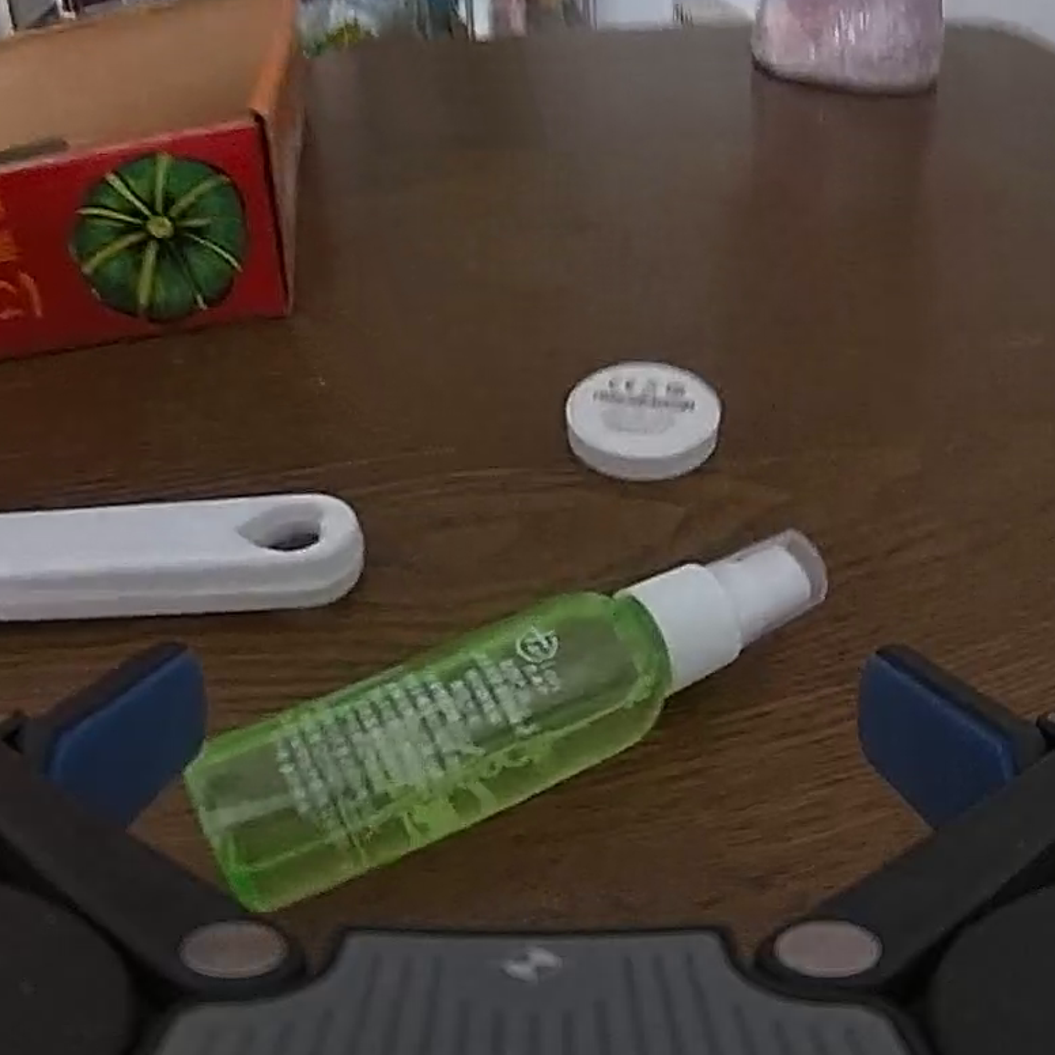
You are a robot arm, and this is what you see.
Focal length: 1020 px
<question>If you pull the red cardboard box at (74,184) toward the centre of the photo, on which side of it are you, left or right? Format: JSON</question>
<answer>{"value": "right"}</answer>
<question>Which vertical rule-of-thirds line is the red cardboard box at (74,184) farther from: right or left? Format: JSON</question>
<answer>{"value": "right"}</answer>
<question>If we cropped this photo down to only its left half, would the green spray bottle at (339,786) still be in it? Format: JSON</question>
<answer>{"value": "yes"}</answer>
